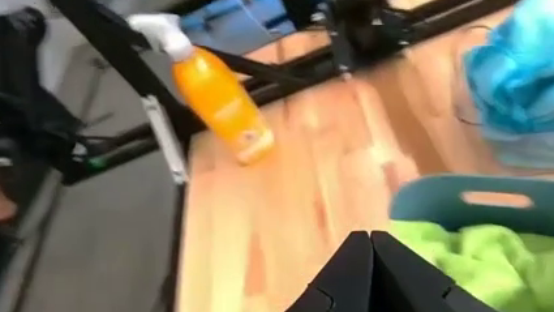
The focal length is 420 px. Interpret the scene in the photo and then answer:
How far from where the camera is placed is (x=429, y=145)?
556mm

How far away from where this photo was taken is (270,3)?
2.862 meters

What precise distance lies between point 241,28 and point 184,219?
91.68 inches

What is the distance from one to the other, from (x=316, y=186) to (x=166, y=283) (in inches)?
10.02

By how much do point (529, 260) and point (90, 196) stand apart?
2.439 metres

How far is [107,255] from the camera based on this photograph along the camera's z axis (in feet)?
6.722

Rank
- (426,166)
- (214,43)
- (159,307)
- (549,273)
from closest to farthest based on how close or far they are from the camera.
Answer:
(549,273) < (426,166) < (159,307) < (214,43)

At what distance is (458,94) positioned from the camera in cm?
58.8

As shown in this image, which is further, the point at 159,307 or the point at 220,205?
the point at 220,205

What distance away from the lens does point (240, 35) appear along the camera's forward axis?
2768 millimetres

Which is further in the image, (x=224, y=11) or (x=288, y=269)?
(x=224, y=11)

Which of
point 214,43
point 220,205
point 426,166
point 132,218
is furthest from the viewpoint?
point 214,43

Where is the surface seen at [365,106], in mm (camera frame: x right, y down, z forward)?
(141, -78, 660)

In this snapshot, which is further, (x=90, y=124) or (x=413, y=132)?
(x=90, y=124)

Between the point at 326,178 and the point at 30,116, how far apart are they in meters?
0.516

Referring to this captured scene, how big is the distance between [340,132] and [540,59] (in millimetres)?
312

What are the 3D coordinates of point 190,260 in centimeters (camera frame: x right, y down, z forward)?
(-12.2, 15.2, 62.6)

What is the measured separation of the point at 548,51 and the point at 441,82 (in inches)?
9.32

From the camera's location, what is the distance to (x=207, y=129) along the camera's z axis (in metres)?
0.814

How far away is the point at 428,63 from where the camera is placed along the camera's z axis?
0.655 m

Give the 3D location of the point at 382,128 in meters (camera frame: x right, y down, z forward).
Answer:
(0.157, -0.040, 0.614)

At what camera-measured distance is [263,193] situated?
2.109 feet

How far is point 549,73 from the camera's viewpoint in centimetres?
36.1
